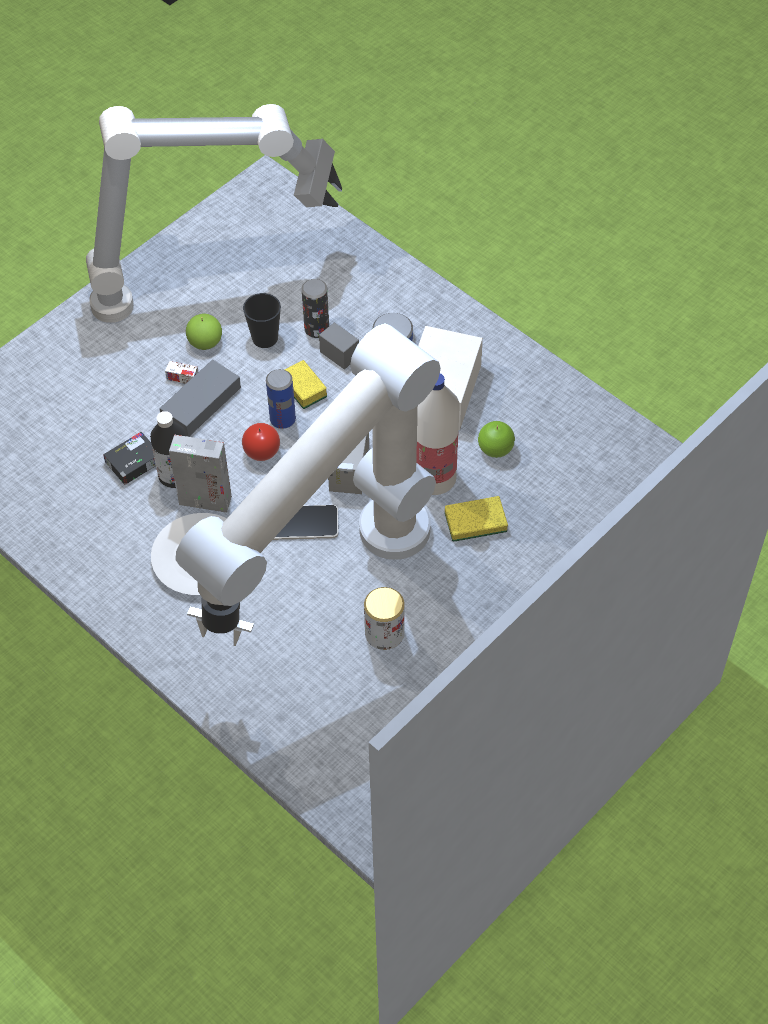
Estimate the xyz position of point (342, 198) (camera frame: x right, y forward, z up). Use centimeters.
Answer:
(-11.7, 489.6, 88.3)

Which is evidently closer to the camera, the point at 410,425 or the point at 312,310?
the point at 410,425

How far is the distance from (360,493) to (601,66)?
2296 millimetres

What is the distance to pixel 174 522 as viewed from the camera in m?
3.38

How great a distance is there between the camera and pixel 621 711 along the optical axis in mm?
3460

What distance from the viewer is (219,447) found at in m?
3.27

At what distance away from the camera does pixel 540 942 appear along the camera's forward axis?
12.053 feet

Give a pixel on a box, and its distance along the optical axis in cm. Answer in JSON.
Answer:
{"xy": [202, 396], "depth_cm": 352.2}

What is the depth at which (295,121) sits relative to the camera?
507.2 centimetres

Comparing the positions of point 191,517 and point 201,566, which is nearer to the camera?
point 201,566

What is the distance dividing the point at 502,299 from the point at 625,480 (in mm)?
1349

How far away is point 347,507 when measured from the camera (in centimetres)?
341.2

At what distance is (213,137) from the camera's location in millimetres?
3339

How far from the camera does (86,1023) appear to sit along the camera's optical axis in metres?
3.59

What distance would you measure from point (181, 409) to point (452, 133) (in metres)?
1.88

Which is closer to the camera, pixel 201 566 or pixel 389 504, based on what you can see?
pixel 201 566

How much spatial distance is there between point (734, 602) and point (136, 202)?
85.67 inches

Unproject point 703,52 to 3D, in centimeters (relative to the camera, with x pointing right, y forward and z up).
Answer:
(95.9, 522.1, 138.0)
